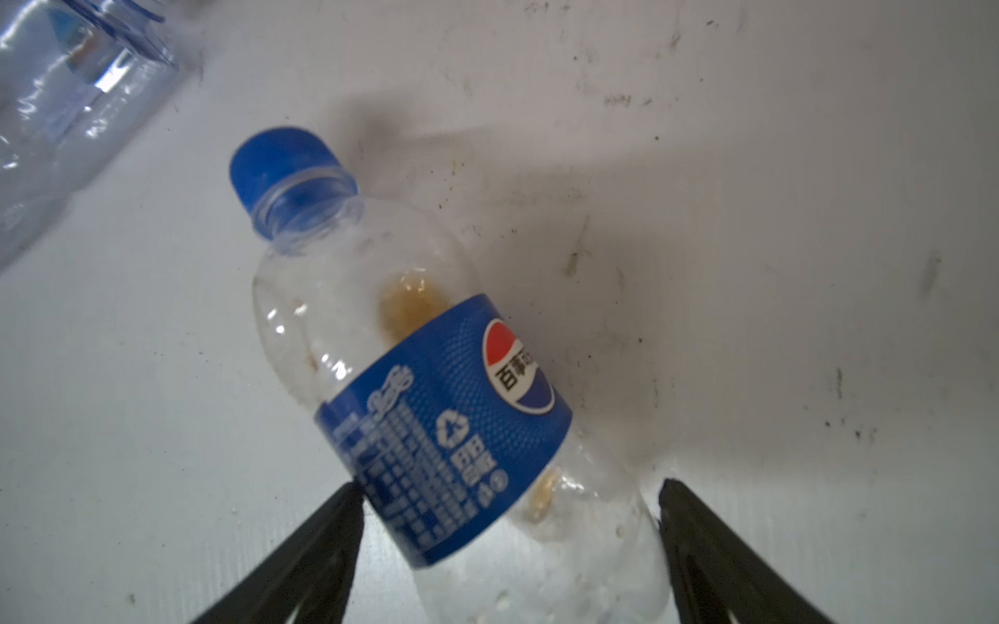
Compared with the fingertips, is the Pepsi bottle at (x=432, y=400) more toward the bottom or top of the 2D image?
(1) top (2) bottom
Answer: (1) top
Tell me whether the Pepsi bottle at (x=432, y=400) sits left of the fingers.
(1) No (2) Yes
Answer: (2) Yes
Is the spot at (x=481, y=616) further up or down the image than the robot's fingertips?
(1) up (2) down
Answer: (2) down
